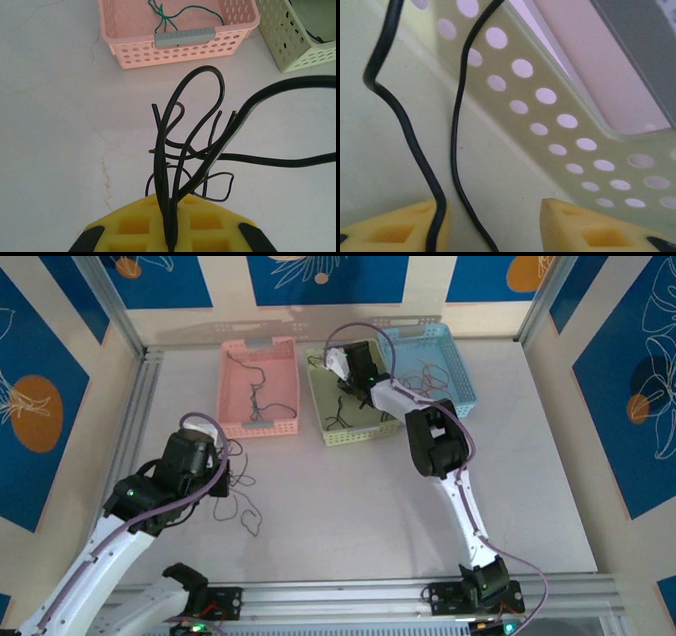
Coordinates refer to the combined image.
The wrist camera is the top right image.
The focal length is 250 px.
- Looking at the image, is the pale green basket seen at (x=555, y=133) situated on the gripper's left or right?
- Right.
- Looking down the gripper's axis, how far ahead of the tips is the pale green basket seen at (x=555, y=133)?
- 30 millimetres.
